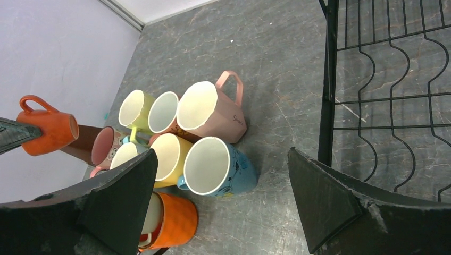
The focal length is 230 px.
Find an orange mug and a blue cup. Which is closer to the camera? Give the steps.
Orange mug: pixel (57, 124), depth ≈ 30.8 cm
Blue cup: pixel (207, 172), depth ≈ 34.4 cm
Comparison: 30.8 < 34.4
Closer: orange mug
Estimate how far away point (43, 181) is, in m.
0.72
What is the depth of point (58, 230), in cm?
6.1
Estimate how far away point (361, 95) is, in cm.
32.7
